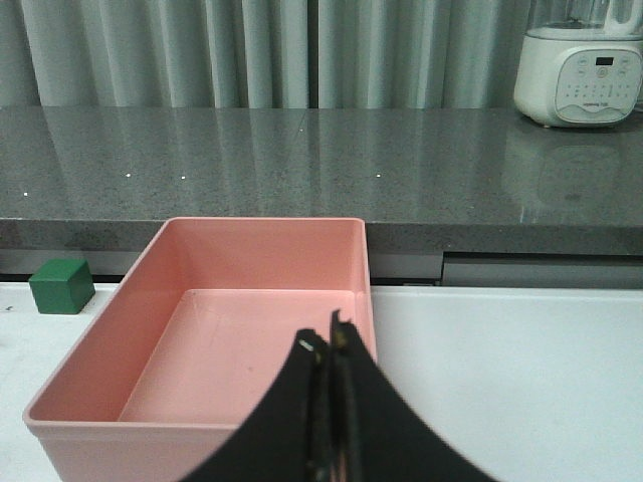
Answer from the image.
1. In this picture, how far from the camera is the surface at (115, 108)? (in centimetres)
118.2 cm.
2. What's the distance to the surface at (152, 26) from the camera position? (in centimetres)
117.2 cm.
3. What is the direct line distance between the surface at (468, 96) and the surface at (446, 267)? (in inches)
27.2 in.
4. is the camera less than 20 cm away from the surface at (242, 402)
No.
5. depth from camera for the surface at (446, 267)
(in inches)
25.6 in.
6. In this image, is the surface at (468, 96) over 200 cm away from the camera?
No.
